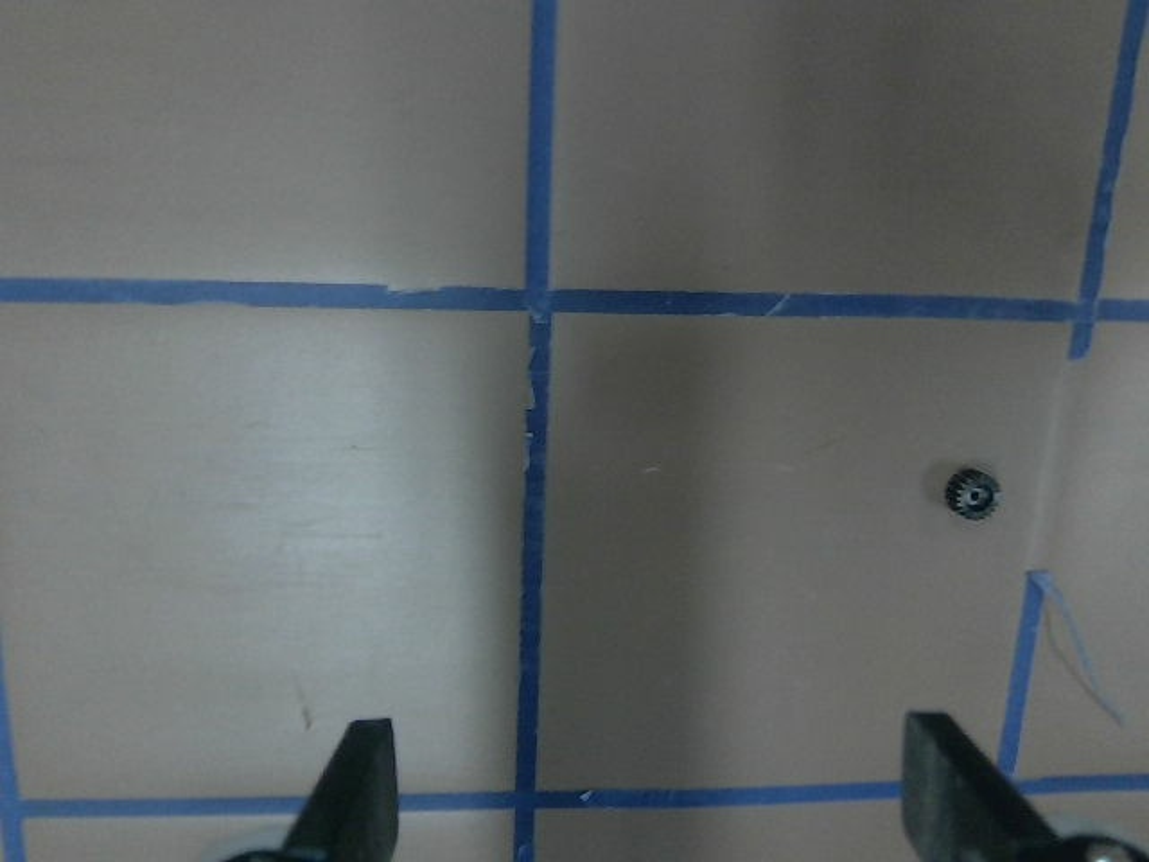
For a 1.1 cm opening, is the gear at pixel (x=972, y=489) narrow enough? No
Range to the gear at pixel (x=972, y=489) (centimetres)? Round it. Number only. 38
